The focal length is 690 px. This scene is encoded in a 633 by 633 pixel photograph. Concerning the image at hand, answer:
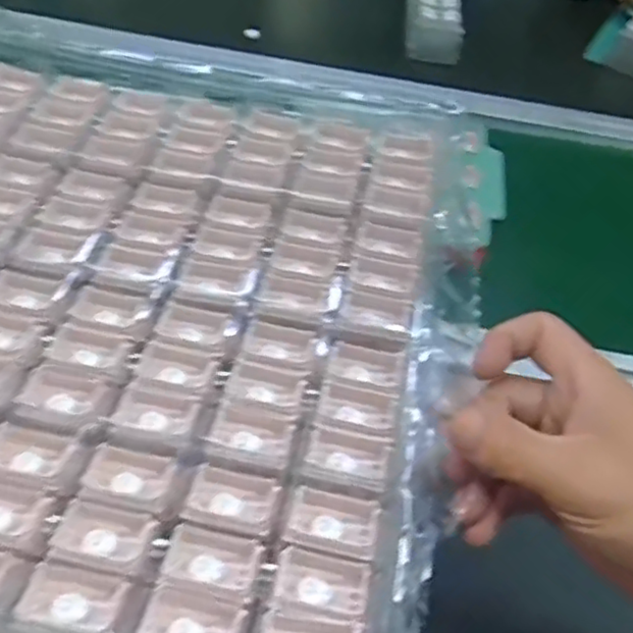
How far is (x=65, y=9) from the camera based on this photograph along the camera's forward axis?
2.754ft

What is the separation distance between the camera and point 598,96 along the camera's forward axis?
3.093ft

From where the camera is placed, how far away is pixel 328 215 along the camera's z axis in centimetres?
37.8

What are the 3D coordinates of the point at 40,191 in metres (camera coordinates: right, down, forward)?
(-0.155, -0.070, 0.385)

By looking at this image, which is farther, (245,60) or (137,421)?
(245,60)

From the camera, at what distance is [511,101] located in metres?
0.760

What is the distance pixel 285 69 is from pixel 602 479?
626mm

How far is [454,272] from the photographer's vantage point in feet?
1.201

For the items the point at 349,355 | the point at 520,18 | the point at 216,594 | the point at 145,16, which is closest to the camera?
the point at 216,594

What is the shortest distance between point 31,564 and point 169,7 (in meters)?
1.056

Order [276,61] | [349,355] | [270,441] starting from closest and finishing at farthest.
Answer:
[270,441]
[349,355]
[276,61]

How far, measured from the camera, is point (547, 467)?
0.897 ft

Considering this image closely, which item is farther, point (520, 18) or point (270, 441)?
point (520, 18)

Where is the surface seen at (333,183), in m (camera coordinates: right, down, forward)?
(0.010, -0.077, 0.395)

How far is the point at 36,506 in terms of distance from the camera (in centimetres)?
27.0

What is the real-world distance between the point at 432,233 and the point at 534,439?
12.9 centimetres

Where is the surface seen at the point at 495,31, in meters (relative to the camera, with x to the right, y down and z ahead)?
(0.284, -0.452, 1.067)

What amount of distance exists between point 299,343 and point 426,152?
6.28 inches

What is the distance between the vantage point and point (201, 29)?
1.137 meters

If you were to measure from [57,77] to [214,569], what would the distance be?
33.3 cm

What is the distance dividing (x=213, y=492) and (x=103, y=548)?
46mm

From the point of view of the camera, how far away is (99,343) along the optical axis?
326 mm

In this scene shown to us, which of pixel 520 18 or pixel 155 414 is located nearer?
pixel 155 414
